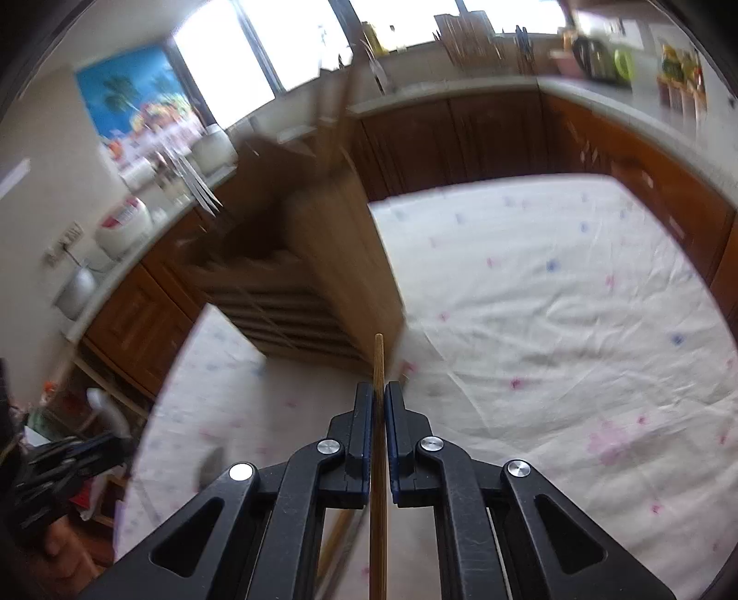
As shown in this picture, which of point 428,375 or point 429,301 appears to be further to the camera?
point 429,301

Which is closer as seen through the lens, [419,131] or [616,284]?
[616,284]

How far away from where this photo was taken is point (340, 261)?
150 mm

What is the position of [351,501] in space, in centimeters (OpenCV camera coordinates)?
(-0.6, 5.1, 6.6)

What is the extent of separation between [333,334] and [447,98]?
3.313 feet

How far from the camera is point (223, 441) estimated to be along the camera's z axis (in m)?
0.207

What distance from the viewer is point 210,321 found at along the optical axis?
349 mm

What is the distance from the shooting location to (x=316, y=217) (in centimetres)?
13.0

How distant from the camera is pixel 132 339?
733 millimetres

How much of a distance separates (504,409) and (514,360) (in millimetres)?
36

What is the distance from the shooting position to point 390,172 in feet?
3.471

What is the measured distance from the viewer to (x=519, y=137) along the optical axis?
792mm

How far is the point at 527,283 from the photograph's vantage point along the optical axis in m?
0.209

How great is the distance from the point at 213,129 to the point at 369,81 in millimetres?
943

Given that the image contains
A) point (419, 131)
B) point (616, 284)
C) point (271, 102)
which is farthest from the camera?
point (271, 102)

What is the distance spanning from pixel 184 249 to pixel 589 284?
12.93 inches

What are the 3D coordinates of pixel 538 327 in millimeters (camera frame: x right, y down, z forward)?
(119, 8, 180)
